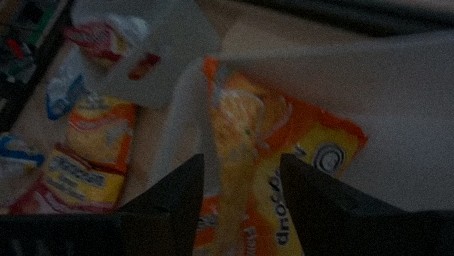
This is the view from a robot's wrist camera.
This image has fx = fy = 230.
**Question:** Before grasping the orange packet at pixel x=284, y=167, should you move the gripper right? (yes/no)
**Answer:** Yes

